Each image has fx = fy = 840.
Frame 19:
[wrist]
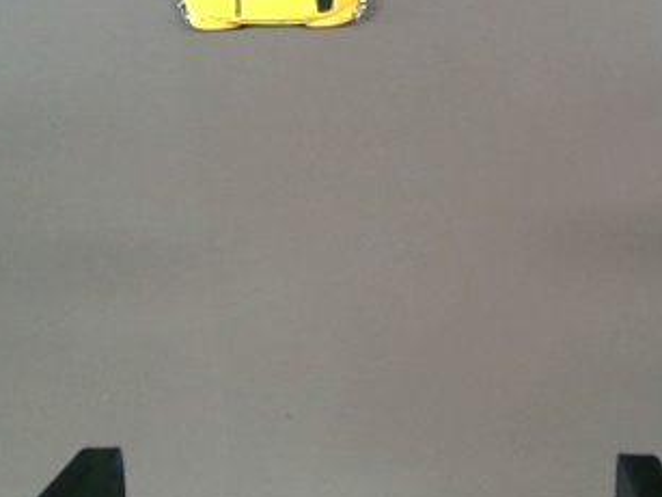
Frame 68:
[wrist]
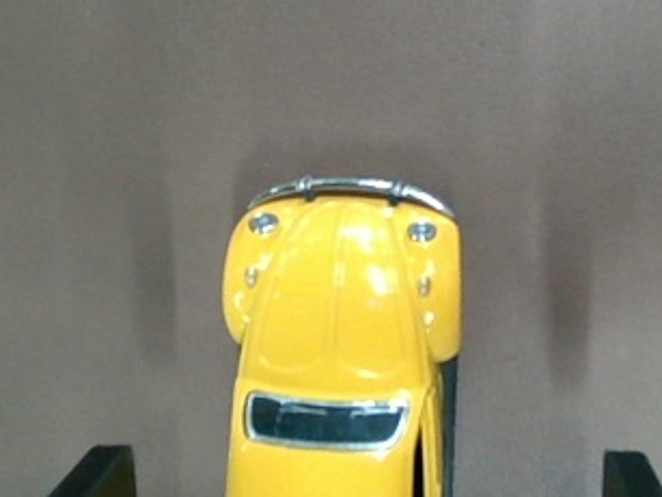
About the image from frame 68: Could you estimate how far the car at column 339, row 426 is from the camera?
about 0.159 m
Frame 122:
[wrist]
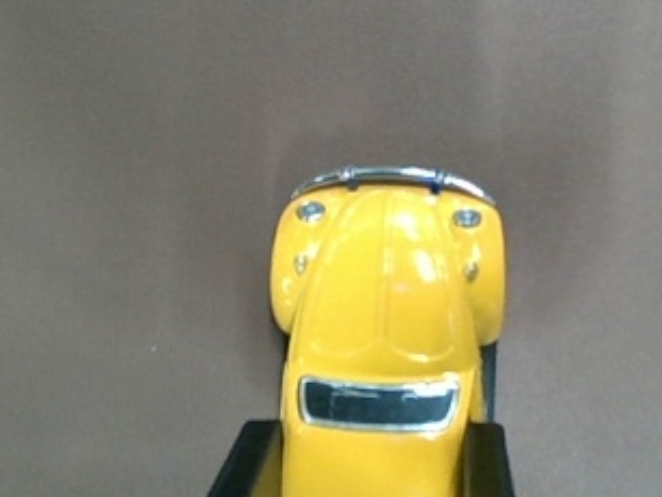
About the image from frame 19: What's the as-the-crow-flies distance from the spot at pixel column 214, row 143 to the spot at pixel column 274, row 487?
about 0.252 m
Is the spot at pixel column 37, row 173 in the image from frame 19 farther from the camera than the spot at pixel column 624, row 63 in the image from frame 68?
yes
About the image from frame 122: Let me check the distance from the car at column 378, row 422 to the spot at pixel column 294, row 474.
about 0.018 m
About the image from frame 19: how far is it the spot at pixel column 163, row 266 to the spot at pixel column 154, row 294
about 0.021 m
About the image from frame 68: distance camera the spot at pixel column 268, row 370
about 0.164 m
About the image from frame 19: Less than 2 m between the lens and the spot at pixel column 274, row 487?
yes
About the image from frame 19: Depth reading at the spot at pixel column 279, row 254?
about 0.557 m
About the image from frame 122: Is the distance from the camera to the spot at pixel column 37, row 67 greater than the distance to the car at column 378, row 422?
yes
